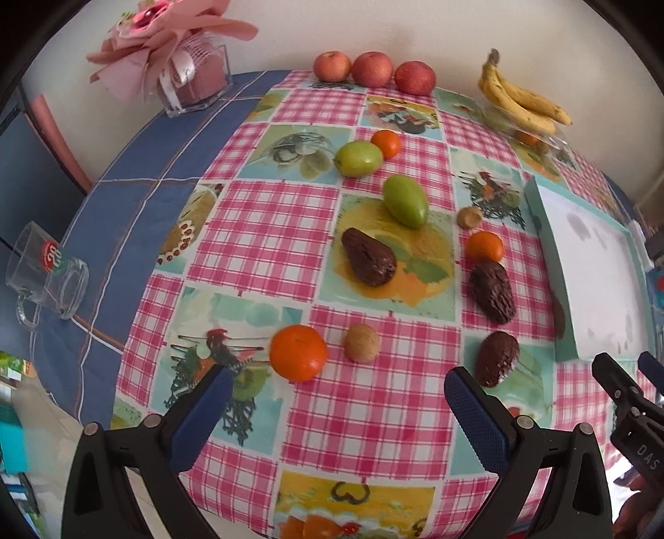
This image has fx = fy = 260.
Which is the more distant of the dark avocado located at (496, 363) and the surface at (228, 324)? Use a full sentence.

When the dark avocado located at (496, 363) and the surface at (228, 324) are compared by camera distance, the farther is the surface at (228, 324).

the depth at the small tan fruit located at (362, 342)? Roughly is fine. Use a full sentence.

Along the camera's viewing axis, the small tan fruit located at (362, 342) is 0.16 m out.

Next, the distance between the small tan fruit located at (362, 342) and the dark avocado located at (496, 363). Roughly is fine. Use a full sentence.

The distance from the small tan fruit located at (362, 342) to the dark avocado located at (496, 363) is 0.10 m.

